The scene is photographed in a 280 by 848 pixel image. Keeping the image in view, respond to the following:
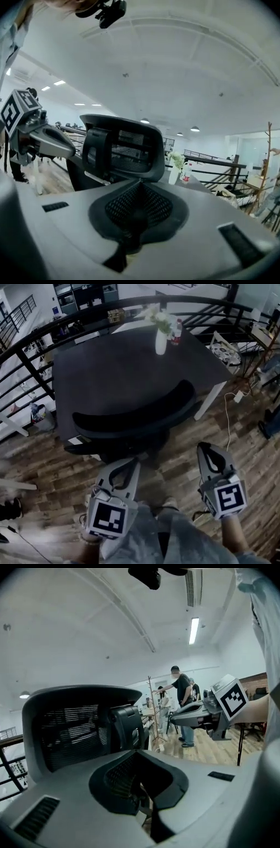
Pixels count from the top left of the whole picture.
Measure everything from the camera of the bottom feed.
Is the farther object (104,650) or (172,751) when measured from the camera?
(104,650)

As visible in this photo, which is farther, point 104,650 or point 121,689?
point 104,650

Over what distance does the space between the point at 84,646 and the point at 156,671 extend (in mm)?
3117

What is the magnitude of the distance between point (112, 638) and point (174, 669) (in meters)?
2.387

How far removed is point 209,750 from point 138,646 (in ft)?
13.568

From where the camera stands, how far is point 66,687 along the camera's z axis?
0.081 metres

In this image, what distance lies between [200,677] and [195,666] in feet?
1.535

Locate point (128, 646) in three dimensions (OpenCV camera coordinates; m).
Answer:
(-0.445, -2.524, 2.938)

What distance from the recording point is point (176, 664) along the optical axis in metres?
3.115

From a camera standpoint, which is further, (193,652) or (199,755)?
(193,652)

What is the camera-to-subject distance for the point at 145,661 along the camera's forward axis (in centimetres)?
358.8

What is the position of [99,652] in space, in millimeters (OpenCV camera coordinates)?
(-1669, -2312, 2822)

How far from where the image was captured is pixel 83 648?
2.289 m

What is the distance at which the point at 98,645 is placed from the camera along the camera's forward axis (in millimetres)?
2459

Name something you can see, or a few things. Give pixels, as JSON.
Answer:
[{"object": "mesh backrest", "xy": [70, 731]}]

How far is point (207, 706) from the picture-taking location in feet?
0.583

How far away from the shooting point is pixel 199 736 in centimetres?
187.2

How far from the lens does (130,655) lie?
11.727 ft
